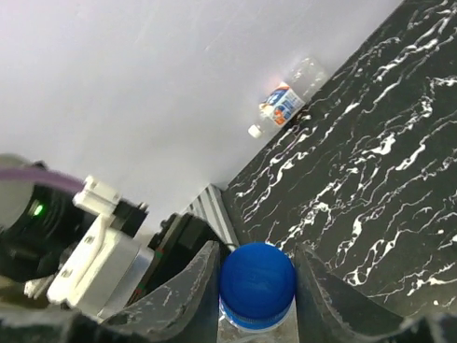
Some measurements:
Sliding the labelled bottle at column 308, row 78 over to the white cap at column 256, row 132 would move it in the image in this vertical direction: down.
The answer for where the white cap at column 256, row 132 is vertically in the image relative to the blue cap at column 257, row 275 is up.
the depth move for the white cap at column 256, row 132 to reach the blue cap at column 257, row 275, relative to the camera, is closer
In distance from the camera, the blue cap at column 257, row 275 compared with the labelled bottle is closer.
